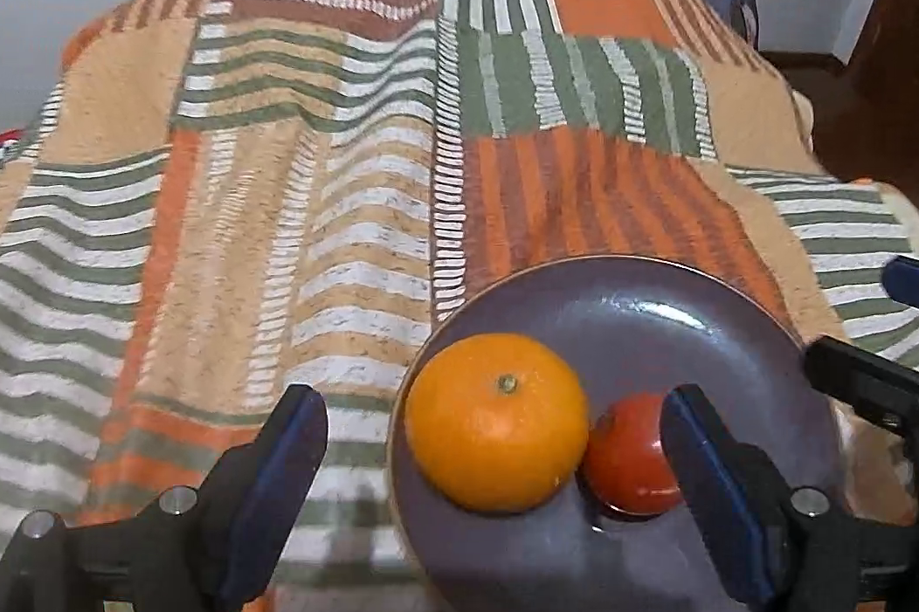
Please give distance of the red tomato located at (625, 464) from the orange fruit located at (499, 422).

4.7cm

